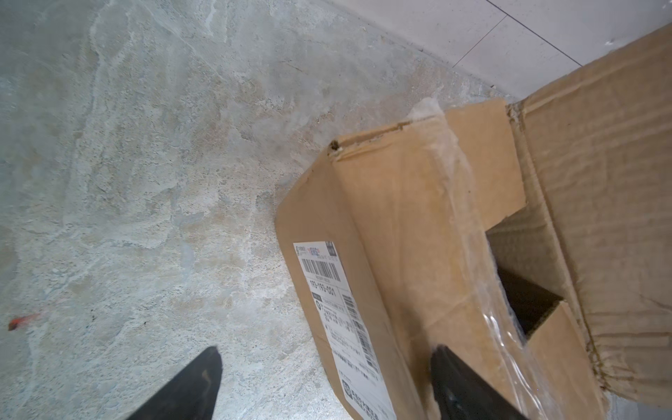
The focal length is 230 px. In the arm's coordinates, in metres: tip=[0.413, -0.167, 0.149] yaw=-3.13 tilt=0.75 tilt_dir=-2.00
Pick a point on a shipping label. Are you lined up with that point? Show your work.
Shipping label: pixel (338, 309)
Spot straight below the gripper: (267, 312)
Offset right in the picture ≈ 0.024 m
Offset up in the picture ≈ 0.013 m
Picture right, in the arm's axes = (cos(yaw), sin(yaw)) = (cos(-3.13), sin(-3.13)) = (-1.000, -0.012)
Picture up, in the arm's axes = (-sin(yaw), cos(yaw)) = (0.012, -1.000)
Move = offset right × picture right + offset up × picture up = 0.024 × (-1.000, -0.012) + 0.013 × (0.012, -1.000) = (-0.024, -0.013) m
Target = tip + move = (0.413, -0.167) + (-0.024, -0.013) = (0.389, -0.180) m
Length of the move = √((-0.024)² + (-0.013)²) = 0.027 m
Lined up (within 0.02 m)? 0.027 ≥ 0.02, so no
